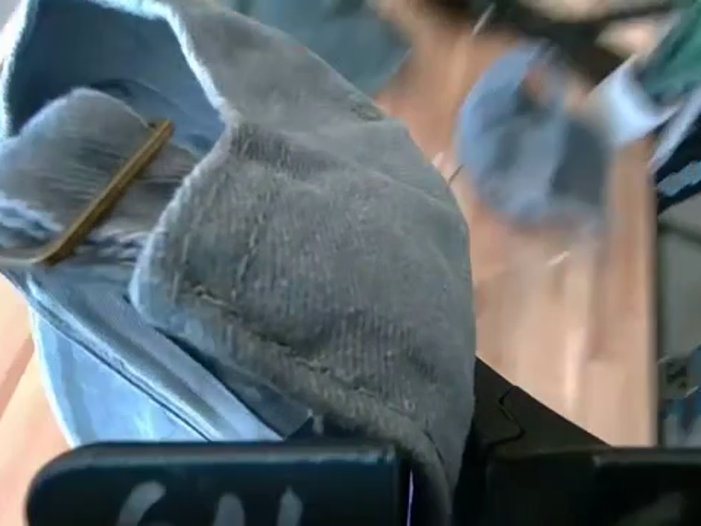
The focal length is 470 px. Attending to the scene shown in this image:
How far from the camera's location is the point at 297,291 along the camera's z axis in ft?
0.24

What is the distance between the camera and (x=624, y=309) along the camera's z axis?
57.6 cm

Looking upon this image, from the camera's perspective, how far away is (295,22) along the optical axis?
498 mm

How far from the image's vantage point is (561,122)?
544 mm

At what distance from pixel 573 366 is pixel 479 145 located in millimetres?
276

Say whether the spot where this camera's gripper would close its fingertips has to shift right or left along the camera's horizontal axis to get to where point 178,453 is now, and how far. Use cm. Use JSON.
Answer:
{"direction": "left", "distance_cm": 3.0}

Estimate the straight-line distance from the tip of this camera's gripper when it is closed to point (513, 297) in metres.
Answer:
0.46

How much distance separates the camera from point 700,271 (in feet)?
6.09

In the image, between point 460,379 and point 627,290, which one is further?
point 627,290

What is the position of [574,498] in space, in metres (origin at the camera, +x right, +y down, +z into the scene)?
(0.019, 0.020, 0.039)

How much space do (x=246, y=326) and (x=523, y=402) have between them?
42 millimetres

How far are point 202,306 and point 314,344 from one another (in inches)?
0.67

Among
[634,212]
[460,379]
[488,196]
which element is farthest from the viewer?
[634,212]

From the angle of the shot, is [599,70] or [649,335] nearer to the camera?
[649,335]

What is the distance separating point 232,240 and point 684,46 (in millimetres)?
653

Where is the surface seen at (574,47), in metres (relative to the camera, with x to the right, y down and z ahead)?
(0.327, -0.315, 0.669)

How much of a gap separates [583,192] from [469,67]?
0.22 meters

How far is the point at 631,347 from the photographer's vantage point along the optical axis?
1.845 ft

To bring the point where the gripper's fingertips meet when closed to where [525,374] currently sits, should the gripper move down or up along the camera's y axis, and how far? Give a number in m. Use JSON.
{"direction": "down", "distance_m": 0.102}

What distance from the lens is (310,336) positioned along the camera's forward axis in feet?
0.23

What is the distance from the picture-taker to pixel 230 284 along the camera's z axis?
71 millimetres

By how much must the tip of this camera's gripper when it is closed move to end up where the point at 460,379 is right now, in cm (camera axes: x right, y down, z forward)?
(0.1, -0.1, -3.4)

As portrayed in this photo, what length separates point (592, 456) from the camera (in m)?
0.04

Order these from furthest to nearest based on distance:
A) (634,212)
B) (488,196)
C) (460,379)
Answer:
(634,212) → (488,196) → (460,379)

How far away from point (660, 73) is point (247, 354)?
66.2 centimetres

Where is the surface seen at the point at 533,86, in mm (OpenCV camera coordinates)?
(221, -212, 556)

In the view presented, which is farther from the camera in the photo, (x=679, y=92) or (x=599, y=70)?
(x=599, y=70)
